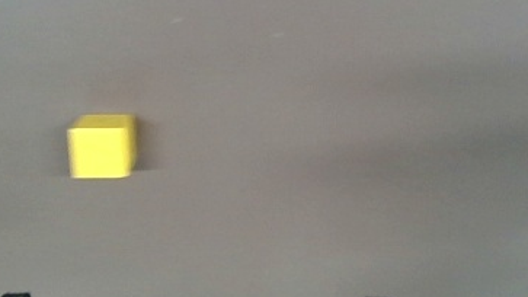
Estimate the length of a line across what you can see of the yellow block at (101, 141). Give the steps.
True span ~ 6.2 cm
Opposite edges: (100, 113), (103, 176)
Apparent span = sqrt((103 - 100)**2 + (176 - 113)**2) = 63 px
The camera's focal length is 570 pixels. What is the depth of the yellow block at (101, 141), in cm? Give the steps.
Distance = focal length * true span / apparent span = 570 * 6.2 / 63 = 56.1 cm
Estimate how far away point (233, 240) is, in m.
0.608
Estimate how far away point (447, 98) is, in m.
0.568
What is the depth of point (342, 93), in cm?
56.5
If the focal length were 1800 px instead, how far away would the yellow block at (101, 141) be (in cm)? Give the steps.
Distance = focal length * true span / apparent span = 1800 * 6.2 / 63 = 177.1 cm
